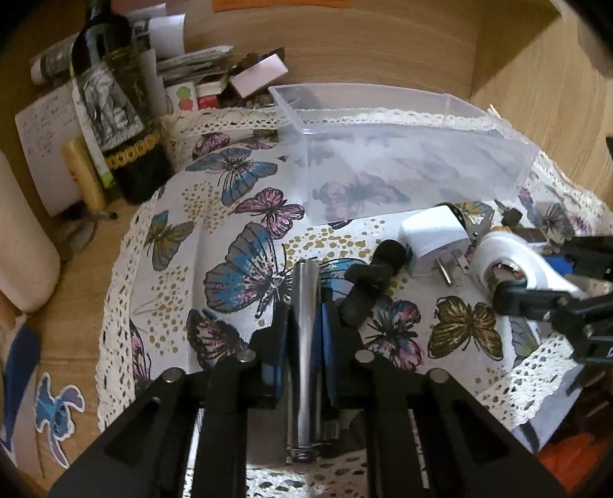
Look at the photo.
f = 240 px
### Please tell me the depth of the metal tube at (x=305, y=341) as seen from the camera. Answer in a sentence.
The photo places the metal tube at (x=305, y=341) at a depth of 10.3 cm.

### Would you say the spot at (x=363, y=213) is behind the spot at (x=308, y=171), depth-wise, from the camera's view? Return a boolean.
True

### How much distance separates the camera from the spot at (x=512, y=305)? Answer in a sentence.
The spot at (x=512, y=305) lies at roughly 10.3 cm from the camera.

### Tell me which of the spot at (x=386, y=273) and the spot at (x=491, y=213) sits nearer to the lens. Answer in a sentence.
Between the spot at (x=386, y=273) and the spot at (x=491, y=213), the one that comes first in depth is the spot at (x=386, y=273).

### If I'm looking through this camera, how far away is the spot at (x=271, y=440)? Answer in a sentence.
Along the camera's viewing axis, the spot at (x=271, y=440) is 8.2 cm out.

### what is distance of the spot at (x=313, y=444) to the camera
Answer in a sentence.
Along the camera's viewing axis, the spot at (x=313, y=444) is 7.6 cm out.

